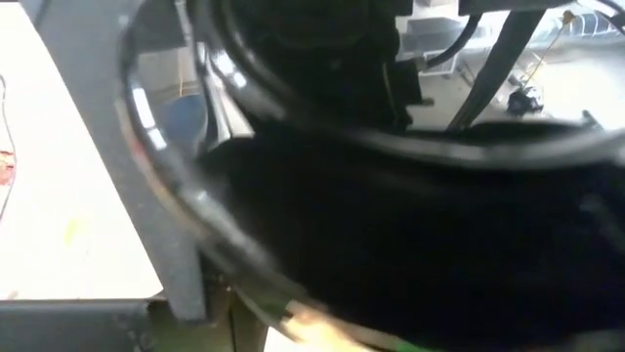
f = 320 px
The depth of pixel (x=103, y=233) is 23.7 centimetres.
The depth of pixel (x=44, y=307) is 3.6 centimetres.
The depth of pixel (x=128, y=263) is 22.9 centimetres.
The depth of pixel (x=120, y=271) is 22.6 centimetres.
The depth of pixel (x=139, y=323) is 3.5 centimetres.
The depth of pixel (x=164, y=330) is 3.7 centimetres.
